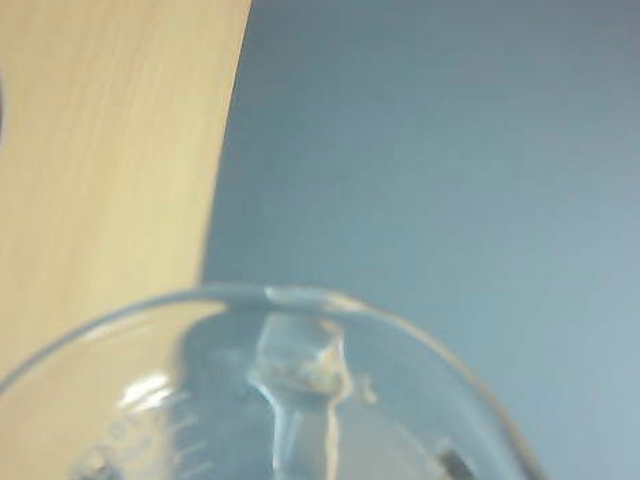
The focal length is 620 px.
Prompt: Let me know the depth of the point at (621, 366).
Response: Roughly 133 cm.

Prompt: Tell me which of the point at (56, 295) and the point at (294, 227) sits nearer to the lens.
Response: The point at (56, 295).

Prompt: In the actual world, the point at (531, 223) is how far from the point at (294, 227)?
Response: Roughly 68 cm.

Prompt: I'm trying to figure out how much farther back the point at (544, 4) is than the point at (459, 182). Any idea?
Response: Roughly 27 cm.

